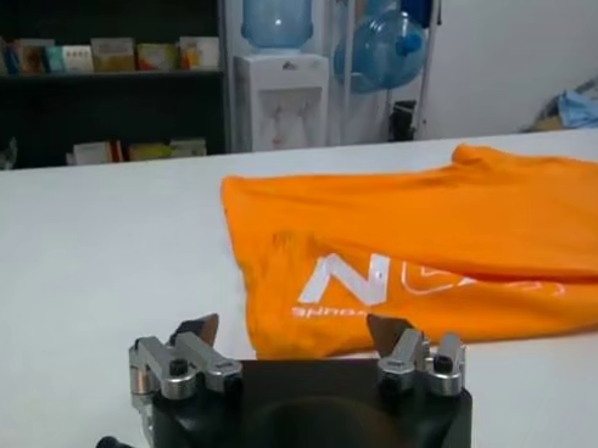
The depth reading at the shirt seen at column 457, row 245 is 0.36 meters.
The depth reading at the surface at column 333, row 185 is 0.48 meters.
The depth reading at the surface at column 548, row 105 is 2.28 meters.
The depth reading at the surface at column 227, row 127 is 1.72 meters.
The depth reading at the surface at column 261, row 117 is 1.45 meters.
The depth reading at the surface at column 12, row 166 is 1.51 meters.
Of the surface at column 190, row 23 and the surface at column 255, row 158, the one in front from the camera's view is the surface at column 255, row 158.
